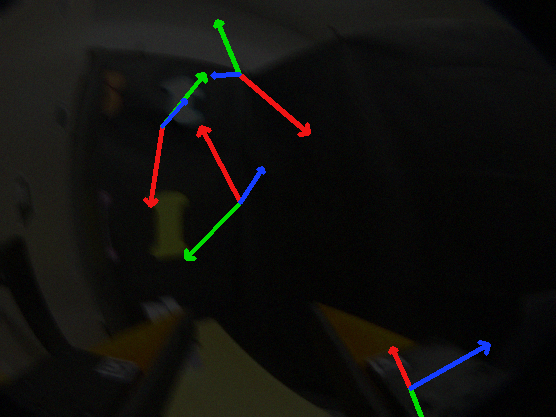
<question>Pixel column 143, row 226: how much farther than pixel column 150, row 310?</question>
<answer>20.5 cm</answer>
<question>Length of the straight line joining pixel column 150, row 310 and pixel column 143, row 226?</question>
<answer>32.4 cm</answer>
